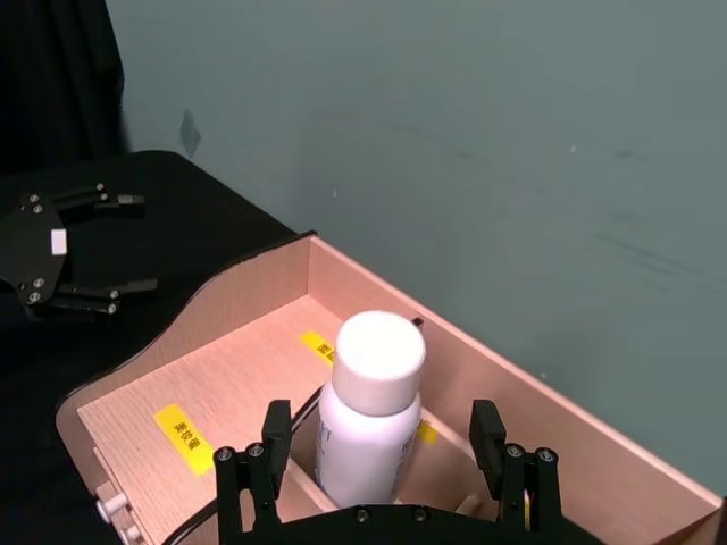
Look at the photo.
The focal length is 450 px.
1. How wide is the white cap located at <379, 345> from the gripper's point of view in millimetres?
32 mm
